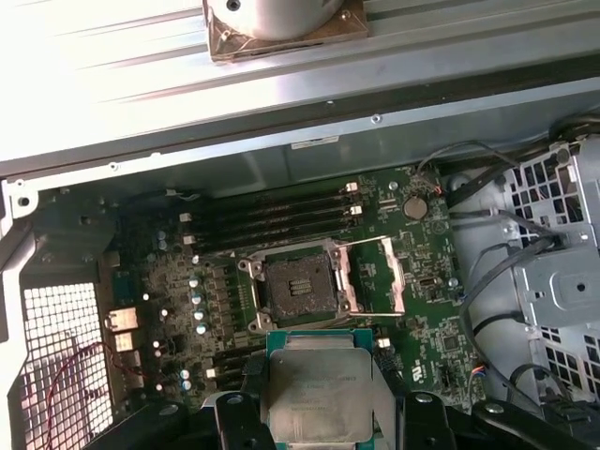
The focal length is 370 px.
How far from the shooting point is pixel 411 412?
0.104 metres

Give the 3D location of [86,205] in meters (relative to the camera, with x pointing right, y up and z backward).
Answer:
(-0.147, 0.016, -0.257)

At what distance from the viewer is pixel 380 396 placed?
14.1 cm

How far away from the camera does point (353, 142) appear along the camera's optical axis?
247 millimetres

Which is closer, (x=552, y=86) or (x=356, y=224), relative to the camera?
(x=552, y=86)

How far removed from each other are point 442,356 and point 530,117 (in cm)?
20.5

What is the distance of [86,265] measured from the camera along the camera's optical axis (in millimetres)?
280

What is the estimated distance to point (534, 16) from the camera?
0.365 meters

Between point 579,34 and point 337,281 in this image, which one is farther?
point 579,34

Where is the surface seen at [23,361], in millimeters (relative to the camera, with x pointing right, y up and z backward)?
(-148, -71, -199)

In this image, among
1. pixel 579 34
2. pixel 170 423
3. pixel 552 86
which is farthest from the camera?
pixel 579 34

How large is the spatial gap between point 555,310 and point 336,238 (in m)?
0.170

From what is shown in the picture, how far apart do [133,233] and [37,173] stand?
0.152 metres

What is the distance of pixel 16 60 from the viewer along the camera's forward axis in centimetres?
37.2

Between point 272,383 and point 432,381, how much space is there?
0.727 feet

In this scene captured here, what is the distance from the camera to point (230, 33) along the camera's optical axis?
36.5 centimetres

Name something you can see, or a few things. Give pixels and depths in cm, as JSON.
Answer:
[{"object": "green motherboard", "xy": [422, 272], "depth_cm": 33.2}, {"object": "cpu cover", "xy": [396, 276], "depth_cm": 33.1}]

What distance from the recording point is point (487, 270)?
0.343 meters
